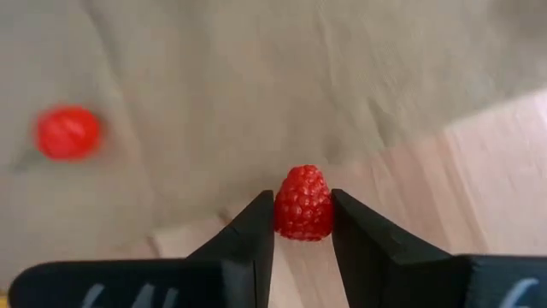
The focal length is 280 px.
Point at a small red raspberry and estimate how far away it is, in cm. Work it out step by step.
Position in the image: (303, 203)
Endpoints: (304, 165), (304, 240)
Size in the image = 240 - 165 = 75 px
True size ≈ 2.8 cm
Depth = focal length * true size / size in the image = 280 * 2.8 / 75 = 10.5 cm
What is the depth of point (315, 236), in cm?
10.0
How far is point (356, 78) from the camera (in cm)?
12.3
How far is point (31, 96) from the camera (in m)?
0.14
